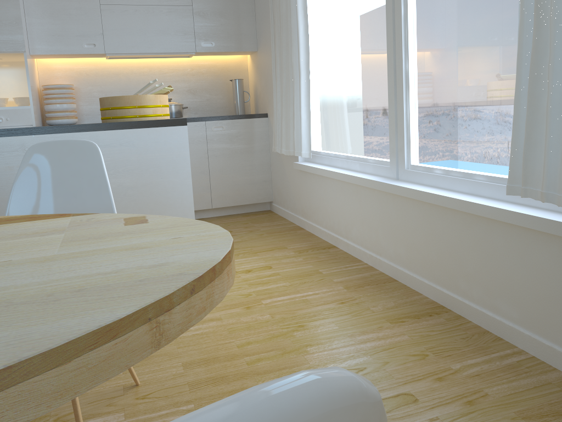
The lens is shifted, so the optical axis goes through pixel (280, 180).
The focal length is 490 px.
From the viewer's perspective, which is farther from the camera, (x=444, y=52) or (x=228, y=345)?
(x=444, y=52)

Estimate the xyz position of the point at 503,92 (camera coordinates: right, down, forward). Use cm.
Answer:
(90, -36, 196)

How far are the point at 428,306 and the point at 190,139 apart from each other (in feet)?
9.08

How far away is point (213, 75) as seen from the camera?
499 cm

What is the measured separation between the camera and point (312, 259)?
3149 mm

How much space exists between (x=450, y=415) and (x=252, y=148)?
133 inches

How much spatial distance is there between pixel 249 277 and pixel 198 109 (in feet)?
8.45

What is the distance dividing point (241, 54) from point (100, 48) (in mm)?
1355

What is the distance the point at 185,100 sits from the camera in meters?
4.93

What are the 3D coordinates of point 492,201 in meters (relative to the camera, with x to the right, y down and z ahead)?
(0.86, 0.09, 1.98)

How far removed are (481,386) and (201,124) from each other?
334 cm

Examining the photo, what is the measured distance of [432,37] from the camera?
2.35 meters

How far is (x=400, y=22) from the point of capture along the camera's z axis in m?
2.53

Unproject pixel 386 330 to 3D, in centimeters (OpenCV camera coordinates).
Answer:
(45, 64, 209)

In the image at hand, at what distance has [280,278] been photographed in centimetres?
281

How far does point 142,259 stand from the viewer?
2.62 feet

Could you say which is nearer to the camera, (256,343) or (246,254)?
(256,343)

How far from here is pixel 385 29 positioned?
2.73m

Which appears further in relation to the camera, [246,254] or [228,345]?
[246,254]

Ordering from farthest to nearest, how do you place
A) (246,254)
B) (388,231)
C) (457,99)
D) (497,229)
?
1. (246,254)
2. (388,231)
3. (457,99)
4. (497,229)

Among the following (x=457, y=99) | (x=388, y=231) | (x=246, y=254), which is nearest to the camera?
(x=457, y=99)

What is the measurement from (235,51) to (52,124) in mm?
1796

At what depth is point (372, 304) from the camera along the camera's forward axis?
2.37m
